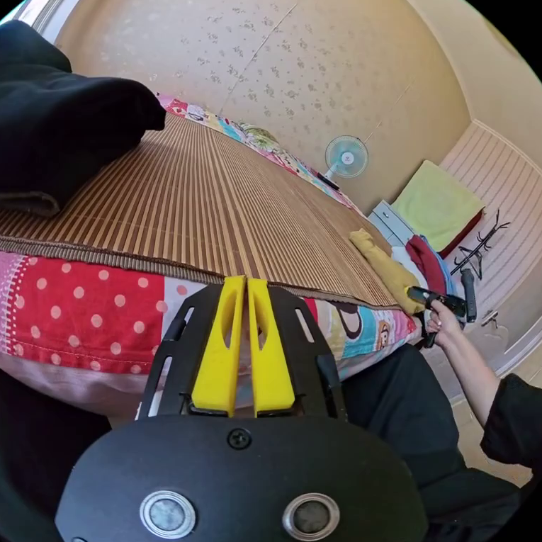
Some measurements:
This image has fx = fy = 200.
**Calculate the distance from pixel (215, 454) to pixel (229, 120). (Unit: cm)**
160.3 centimeters.

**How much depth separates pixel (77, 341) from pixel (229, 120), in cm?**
108.0 centimeters.

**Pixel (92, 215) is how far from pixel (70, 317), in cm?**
9.9 centimeters.

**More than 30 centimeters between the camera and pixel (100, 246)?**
Nope.

